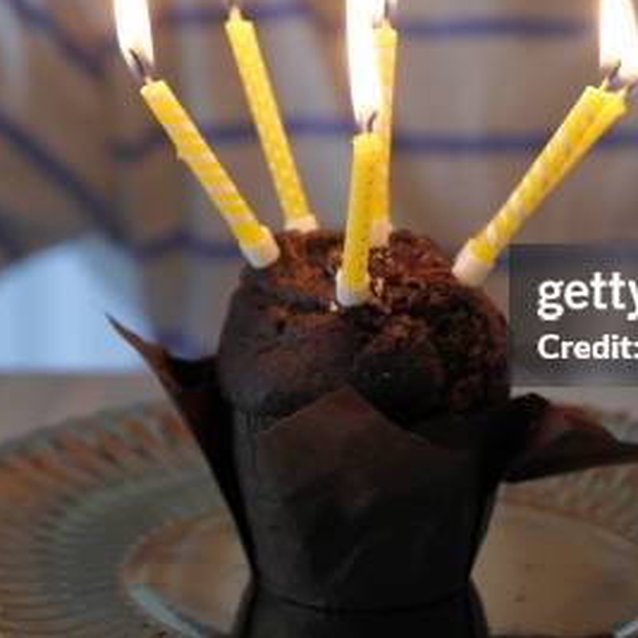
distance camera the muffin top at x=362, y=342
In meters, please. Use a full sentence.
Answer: In camera coordinates, the muffin top at x=362, y=342 has a depth of 0.689 m.
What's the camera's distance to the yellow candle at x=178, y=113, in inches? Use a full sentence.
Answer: Relative to the camera, the yellow candle at x=178, y=113 sits at a depth of 26.3 in.
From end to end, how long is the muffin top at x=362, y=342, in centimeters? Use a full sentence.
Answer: The estimate for the length of the muffin top at x=362, y=342 is 6.6 cm.
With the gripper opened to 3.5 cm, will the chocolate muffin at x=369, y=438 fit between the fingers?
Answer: no
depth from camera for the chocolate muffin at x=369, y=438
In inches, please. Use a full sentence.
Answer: The z-distance from the camera to the chocolate muffin at x=369, y=438 is 26.8 in.
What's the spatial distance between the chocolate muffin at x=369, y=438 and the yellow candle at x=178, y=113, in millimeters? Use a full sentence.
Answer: The 3D distance between the chocolate muffin at x=369, y=438 and the yellow candle at x=178, y=113 comes to 86 mm.
